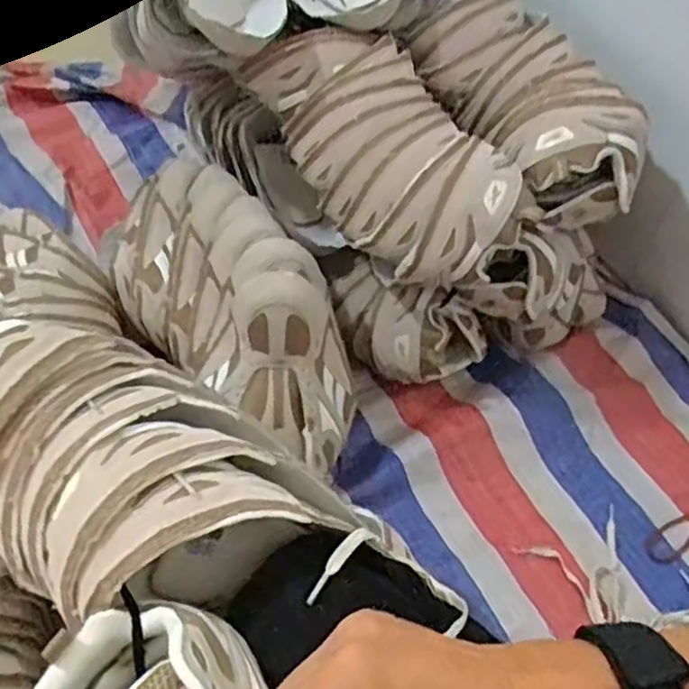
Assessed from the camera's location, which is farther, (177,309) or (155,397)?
(177,309)

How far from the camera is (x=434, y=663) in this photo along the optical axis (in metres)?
0.274

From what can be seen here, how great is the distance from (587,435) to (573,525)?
123mm

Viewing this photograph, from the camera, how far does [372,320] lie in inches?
32.81

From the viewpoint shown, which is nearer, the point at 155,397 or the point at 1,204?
the point at 155,397

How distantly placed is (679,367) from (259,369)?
0.571 meters

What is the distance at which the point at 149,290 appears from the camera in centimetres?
79.9

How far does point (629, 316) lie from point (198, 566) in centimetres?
72.6

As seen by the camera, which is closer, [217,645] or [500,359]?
[217,645]

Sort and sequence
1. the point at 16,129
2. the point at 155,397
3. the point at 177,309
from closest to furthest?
1. the point at 155,397
2. the point at 177,309
3. the point at 16,129

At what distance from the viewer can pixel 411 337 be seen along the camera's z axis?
79.8 centimetres

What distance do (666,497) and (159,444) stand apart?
63.5 centimetres

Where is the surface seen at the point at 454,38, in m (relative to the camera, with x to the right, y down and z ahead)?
(0.129, -0.361, 0.838)

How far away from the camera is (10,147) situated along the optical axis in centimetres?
111.1

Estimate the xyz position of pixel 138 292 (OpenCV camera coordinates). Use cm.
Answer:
(-23.4, -5.9, 80.6)

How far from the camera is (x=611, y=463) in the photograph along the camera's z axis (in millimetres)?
845

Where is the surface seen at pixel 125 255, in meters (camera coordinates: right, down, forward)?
(-0.258, -0.105, 0.836)

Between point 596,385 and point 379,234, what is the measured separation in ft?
1.214

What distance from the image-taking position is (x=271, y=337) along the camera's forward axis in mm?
706

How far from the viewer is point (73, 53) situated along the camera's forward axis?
1.247m

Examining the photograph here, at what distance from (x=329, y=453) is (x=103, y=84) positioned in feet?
2.778

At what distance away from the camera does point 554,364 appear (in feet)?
2.952

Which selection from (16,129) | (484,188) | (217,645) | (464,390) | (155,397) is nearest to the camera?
(217,645)
